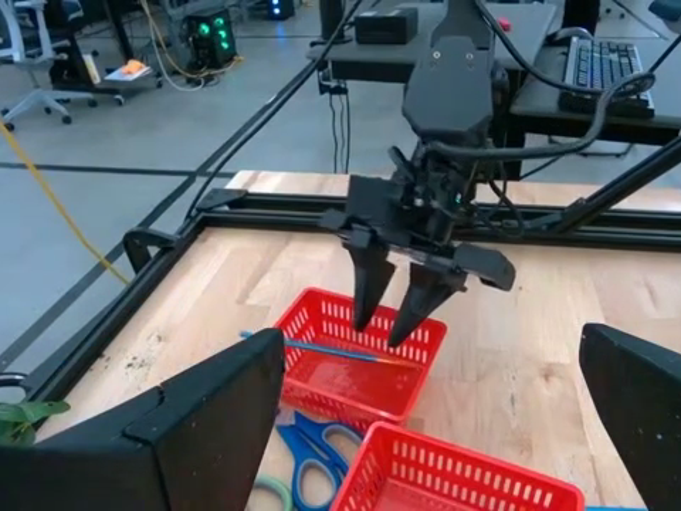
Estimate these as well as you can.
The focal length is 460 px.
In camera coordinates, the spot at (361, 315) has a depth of 40.6 centimetres.
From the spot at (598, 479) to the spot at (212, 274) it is 48.1 centimetres.
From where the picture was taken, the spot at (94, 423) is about 6.6 centimetres away.
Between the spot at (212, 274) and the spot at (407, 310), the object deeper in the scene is the spot at (212, 274).
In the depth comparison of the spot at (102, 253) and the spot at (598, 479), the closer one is the spot at (598, 479).
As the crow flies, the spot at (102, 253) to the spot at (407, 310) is 218.2 centimetres.
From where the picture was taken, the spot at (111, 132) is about 346.7 centimetres away.
